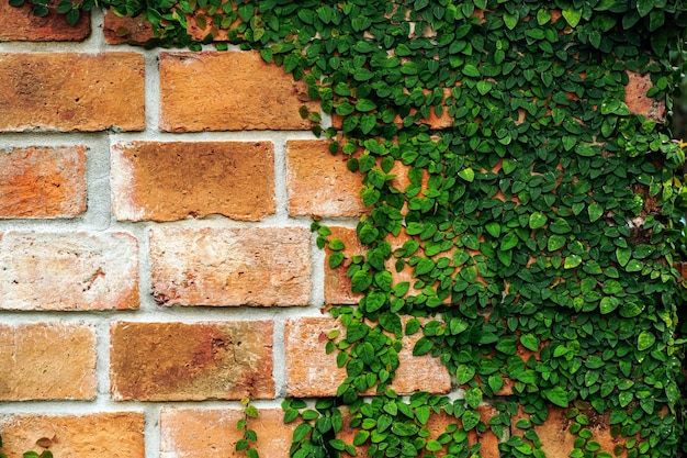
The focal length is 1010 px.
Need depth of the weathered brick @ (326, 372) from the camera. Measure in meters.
approx. 1.30 m

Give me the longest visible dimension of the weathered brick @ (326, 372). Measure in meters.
approx. 0.21 m

